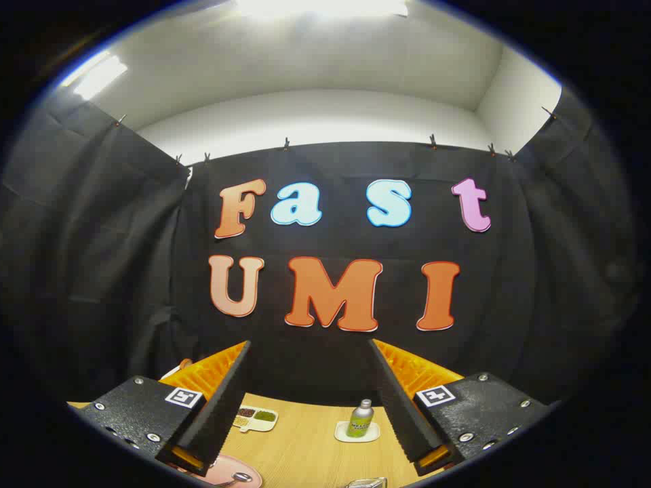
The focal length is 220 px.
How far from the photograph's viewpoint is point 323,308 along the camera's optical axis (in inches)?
31.20

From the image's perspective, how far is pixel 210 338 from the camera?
33.60 inches

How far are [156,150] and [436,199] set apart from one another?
5.030 ft

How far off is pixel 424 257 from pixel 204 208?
1.096 meters

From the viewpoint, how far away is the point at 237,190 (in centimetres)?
103.5

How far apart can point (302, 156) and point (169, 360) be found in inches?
54.75

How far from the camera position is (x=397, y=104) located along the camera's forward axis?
1.377 meters

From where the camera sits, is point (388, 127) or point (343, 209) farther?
point (388, 127)

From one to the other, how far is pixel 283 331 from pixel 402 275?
0.518 metres

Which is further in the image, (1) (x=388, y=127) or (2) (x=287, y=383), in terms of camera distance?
(1) (x=388, y=127)

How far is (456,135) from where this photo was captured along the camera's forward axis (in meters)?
1.271

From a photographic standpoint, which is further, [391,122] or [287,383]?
[391,122]

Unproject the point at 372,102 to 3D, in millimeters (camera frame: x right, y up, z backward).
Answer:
(392, 1285, -1390)

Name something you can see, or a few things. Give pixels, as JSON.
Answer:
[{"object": "white divided dish", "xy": [256, 417]}, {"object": "wooden table", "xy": [306, 440]}, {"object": "wire cutlery holder", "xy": [367, 483]}, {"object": "pink plate", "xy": [226, 470]}, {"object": "small green bottle", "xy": [360, 419]}]

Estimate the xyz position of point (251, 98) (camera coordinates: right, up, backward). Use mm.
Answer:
(-634, 1534, -1521)

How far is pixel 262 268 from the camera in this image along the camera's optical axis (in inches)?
34.90

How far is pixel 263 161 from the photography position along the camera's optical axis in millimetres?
1069

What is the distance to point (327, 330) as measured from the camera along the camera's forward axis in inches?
30.39
